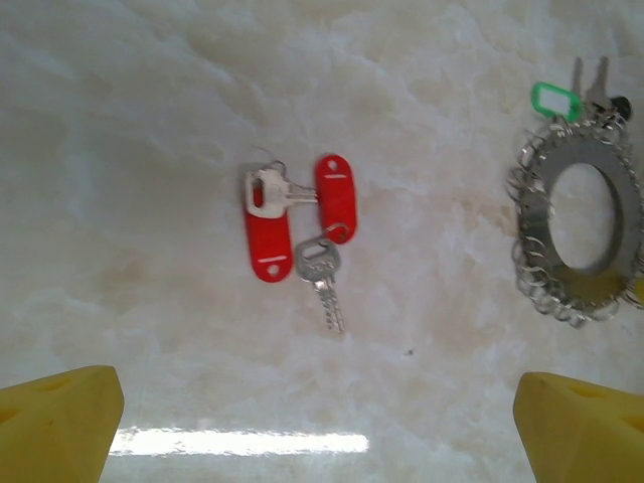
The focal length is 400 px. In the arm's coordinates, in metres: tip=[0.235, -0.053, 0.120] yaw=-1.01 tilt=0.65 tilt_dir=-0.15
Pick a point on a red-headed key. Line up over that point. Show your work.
Red-headed key: pixel (334, 176)
Where the gripper would land: (217, 319)
Offset right in the image ~ 0.060 m
Offset up in the image ~ 0.075 m
Image right, in the arm's axes = (cos(yaw), sin(yaw)) = (cos(-1.01), sin(-1.01)) = (0.532, -0.847)
Image up, in the arm's axes = (-sin(yaw), cos(yaw)) = (0.847, 0.532)
Move = offset right * image right + offset up * image up = 0.060 * (0.532, -0.847) + 0.075 * (0.847, 0.532) = (0.095, -0.011) m
Goal = tip + move = (0.235, -0.053) + (0.095, -0.011) = (0.330, -0.064) m
Distance to move = sqrt(0.095**2 + (-0.011)**2) = 0.096 m
Lined up before moving (within 0.02 m)? 0.096 >= 0.02, so no
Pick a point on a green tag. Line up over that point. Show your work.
Green tag: pixel (550, 100)
Where the gripper would land: (217, 319)
Offset right in the image ~ 0.241 m
Offset up in the image ~ 0.149 m
Image right, in the arm's axes = (cos(yaw), sin(yaw)) = (cos(-1.01), sin(-1.01)) = (0.532, -0.847)
Image up, in the arm's axes = (-sin(yaw), cos(yaw)) = (0.847, 0.532)
Move = offset right * image right + offset up * image up = 0.241 * (0.532, -0.847) + 0.149 * (0.847, 0.532) = (0.254, -0.125) m
Goal = tip + move = (0.235, -0.053) + (0.254, -0.125) = (0.489, -0.178) m
Distance to move = sqrt(0.254**2 + (-0.125)**2) = 0.283 m
Lined up before moving (within 0.02 m)? 0.283 >= 0.02, so no
